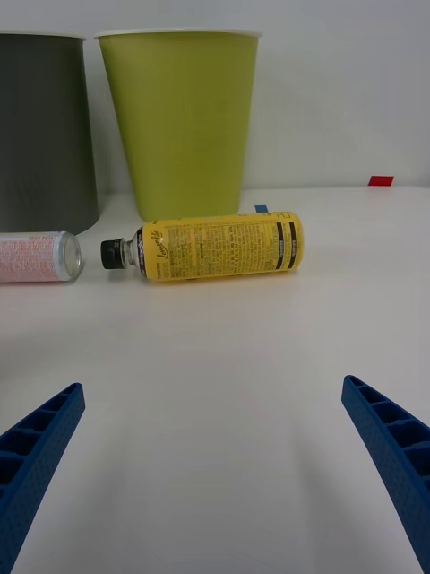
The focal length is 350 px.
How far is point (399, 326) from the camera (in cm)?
31.5
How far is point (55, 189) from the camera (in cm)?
43.2
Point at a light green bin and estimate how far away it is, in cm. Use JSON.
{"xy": [180, 116], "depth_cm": 40.5}
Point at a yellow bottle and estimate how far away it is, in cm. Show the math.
Location: (219, 246)
Edge pixels: (101, 257), (301, 240)
Apparent span = √((301 - 101)² + (257 - 240)²) = 201 px
True span ≈ 20.2 cm
Depth = focal length × true span / apparent span = 350 × 20.2 / 201 = 35.2 cm
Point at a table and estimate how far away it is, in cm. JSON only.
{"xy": [216, 360], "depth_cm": 28.3}
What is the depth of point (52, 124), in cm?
39.5
